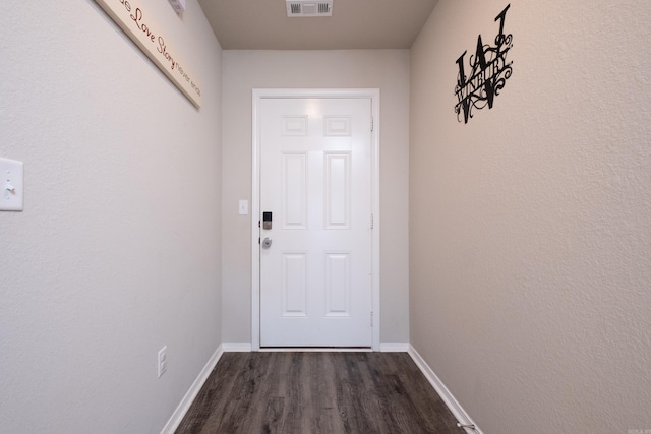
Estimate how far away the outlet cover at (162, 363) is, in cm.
129.0
